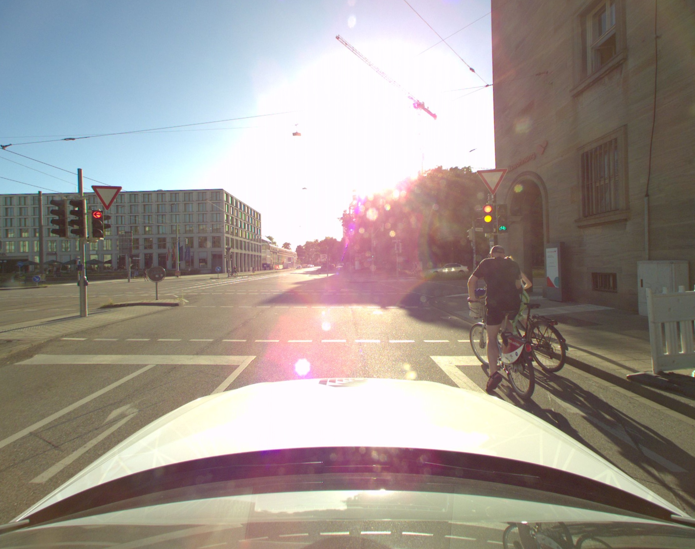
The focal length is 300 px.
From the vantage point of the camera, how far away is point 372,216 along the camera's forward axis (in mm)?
46506

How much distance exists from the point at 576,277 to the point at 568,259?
0.64m

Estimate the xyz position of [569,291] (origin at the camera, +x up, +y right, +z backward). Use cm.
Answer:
(-53, 727, -1016)

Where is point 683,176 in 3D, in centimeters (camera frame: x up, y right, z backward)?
(210, 727, -668)

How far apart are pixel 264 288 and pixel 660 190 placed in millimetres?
18390

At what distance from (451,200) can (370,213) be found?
40.5 ft

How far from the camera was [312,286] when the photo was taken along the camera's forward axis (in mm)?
21156

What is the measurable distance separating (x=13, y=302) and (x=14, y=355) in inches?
531

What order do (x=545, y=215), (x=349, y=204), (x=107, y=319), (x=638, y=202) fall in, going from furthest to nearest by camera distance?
1. (x=349, y=204)
2. (x=545, y=215)
3. (x=107, y=319)
4. (x=638, y=202)

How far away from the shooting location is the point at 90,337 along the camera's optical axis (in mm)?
6478

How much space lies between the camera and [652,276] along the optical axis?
23.4 feet

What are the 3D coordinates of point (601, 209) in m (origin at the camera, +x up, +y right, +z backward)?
(1.91, 7.47, -9.07)

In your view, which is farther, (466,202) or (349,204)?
(349,204)

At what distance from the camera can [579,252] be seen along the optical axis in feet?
31.8

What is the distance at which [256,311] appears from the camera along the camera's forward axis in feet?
33.3

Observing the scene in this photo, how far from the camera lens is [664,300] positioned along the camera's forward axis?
150 inches

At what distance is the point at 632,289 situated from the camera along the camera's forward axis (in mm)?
8001

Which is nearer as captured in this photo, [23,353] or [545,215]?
[23,353]

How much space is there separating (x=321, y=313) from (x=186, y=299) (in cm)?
788

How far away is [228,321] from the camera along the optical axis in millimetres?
8421

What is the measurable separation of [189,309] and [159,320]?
202 centimetres

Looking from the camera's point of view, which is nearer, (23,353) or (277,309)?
(23,353)

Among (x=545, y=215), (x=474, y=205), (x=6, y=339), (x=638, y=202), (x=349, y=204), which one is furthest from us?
(x=349, y=204)
